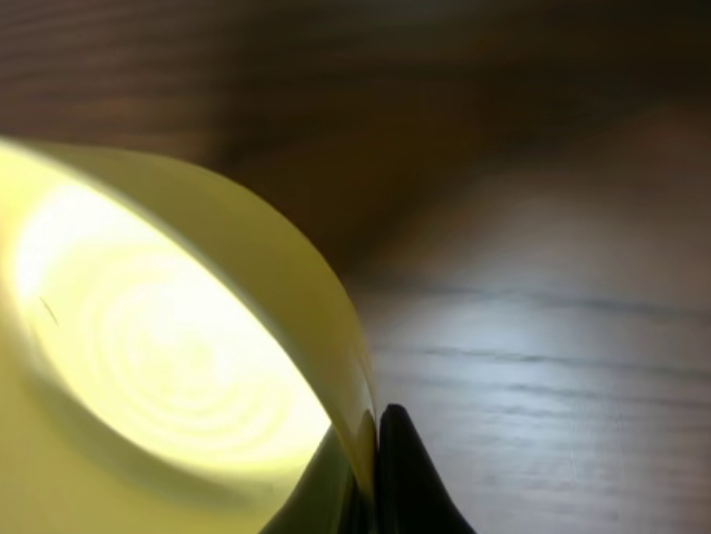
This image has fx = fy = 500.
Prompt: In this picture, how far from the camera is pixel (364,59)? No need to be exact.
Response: 15 centimetres or so.

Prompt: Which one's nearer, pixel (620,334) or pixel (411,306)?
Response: pixel (620,334)

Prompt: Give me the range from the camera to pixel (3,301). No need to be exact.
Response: Depth: 12 centimetres.

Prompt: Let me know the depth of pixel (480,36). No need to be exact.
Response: Close to 14 centimetres.

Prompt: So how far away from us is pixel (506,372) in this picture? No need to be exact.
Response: Estimated at 16 centimetres.

